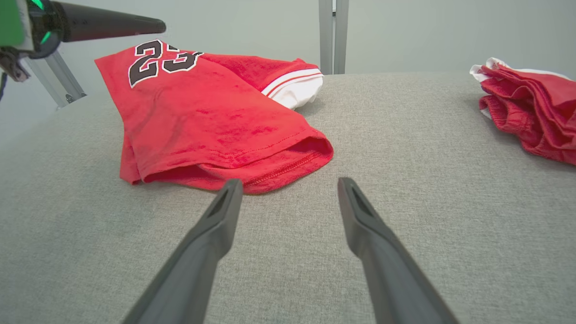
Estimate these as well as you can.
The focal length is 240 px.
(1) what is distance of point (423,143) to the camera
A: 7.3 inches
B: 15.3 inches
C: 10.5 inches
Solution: C
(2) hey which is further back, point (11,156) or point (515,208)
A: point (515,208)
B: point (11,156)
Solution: B
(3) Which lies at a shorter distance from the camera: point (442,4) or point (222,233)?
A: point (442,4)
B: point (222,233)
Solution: B
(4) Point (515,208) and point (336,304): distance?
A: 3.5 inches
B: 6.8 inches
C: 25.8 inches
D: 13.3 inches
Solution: B
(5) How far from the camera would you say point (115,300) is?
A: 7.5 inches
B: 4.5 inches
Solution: A
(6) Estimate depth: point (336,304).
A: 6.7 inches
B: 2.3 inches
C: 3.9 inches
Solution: A
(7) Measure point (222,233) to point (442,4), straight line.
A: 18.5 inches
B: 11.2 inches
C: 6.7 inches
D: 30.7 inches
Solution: D
